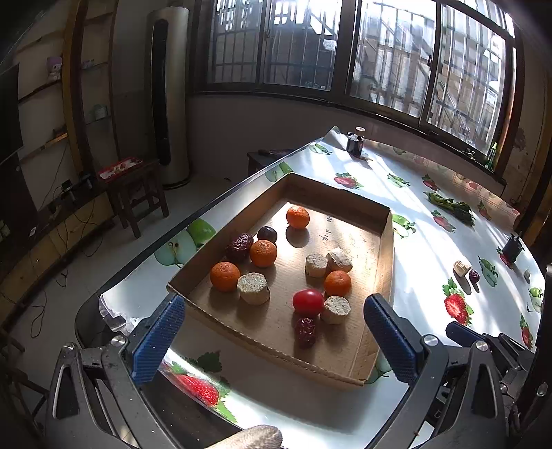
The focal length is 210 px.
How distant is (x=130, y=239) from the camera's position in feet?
4.172

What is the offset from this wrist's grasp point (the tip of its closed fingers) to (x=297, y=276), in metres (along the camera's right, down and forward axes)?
(0.028, 0.018, 0.123)

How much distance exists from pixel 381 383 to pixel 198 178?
215.3 cm

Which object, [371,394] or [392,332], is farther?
[371,394]

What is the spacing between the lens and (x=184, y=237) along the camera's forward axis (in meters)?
0.262

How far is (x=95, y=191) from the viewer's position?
1095 millimetres

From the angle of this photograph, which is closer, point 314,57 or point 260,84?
point 314,57

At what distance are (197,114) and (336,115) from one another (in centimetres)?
126.3

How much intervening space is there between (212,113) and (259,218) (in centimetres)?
172.1

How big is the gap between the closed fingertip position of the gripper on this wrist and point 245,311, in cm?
10.0

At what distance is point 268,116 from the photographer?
142.2 cm

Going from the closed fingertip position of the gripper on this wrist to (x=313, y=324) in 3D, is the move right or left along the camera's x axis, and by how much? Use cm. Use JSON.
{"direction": "right", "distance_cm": 3.7}

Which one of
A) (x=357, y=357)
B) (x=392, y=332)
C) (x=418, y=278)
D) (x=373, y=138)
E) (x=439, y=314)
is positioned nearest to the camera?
(x=392, y=332)

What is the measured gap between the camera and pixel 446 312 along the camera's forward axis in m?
0.217

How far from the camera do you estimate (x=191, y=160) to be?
6.625ft

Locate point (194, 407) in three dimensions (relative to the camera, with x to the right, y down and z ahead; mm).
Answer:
(-64, 138, 116)

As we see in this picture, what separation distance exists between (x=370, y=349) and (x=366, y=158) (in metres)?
0.659

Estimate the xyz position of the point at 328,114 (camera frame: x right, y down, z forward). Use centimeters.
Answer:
(35.8, -78.0, 122.2)

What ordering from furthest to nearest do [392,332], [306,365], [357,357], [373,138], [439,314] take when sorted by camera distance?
[373,138] > [439,314] > [357,357] > [306,365] > [392,332]

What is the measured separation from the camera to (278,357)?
147mm

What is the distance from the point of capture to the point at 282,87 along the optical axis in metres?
1.358

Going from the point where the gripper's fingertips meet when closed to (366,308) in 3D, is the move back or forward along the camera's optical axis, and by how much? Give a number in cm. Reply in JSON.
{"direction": "back", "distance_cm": 2.9}

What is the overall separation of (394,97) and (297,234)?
1418 mm

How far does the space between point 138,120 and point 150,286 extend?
1.812 m

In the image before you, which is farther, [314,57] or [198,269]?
[314,57]

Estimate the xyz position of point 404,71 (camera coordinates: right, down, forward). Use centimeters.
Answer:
(86.0, -106.8, 90.1)

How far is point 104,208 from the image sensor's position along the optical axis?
117.5 cm
